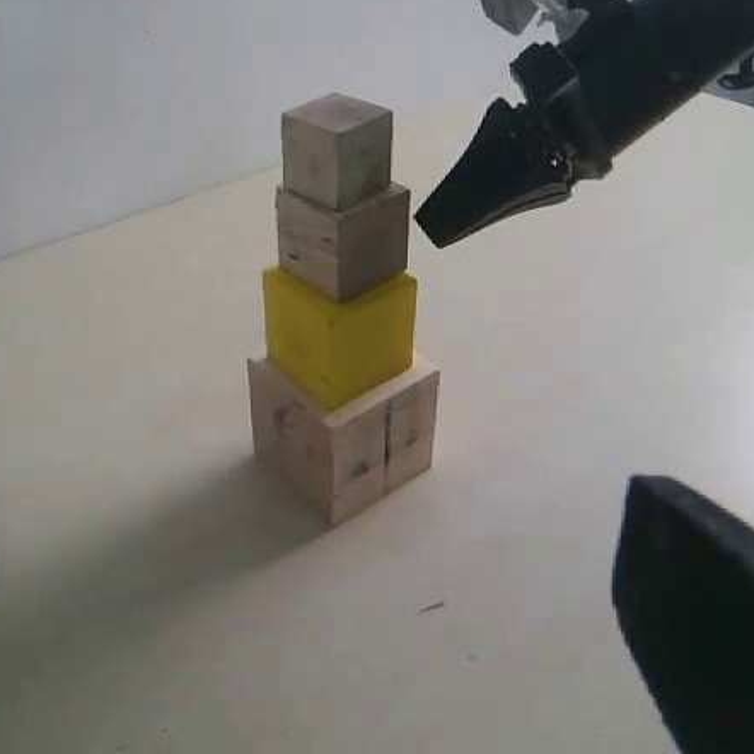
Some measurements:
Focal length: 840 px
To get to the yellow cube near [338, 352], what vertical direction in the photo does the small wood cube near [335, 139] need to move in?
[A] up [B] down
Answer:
B
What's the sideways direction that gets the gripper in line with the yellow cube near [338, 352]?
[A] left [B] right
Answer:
B
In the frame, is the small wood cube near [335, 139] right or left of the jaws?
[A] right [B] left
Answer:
A
